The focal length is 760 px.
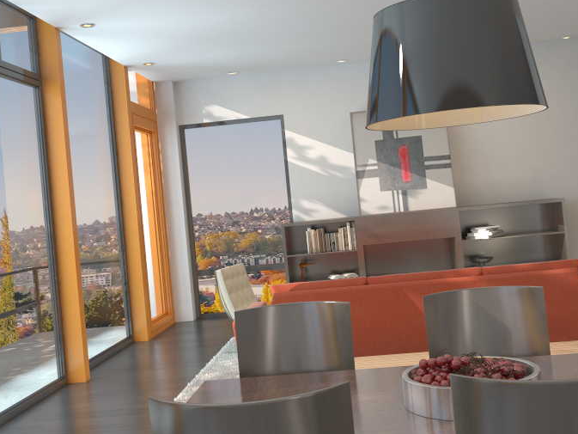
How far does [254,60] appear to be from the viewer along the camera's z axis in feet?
29.8

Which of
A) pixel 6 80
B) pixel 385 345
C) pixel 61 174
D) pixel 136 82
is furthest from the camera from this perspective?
pixel 136 82

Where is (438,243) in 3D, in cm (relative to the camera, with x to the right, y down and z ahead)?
(179, 32, 913)

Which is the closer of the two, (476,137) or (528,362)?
(528,362)

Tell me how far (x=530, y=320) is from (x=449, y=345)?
0.33 metres

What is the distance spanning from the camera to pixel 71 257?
6.75 metres

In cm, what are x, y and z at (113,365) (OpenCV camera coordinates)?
(-169, 143, 740)

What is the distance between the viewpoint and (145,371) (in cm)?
697

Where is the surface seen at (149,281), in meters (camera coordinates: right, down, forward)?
(-1.70, 0.78, 9.34)

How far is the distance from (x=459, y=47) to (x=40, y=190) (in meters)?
5.20

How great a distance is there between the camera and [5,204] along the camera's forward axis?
5.94 meters

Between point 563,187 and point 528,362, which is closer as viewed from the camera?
point 528,362

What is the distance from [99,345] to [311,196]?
350cm

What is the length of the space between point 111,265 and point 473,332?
228 inches

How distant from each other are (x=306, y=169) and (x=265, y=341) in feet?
22.5

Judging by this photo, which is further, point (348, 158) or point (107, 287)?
point (348, 158)

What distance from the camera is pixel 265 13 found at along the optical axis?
6.90m

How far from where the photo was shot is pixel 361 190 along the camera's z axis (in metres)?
9.56

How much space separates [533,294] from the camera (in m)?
3.04

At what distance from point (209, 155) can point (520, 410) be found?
8.74 m

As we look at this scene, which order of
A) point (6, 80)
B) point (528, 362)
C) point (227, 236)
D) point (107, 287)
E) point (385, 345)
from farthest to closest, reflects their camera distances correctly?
point (227, 236), point (107, 287), point (6, 80), point (385, 345), point (528, 362)

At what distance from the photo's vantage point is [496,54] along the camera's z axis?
84.6 inches

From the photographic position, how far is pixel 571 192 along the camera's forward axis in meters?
9.62
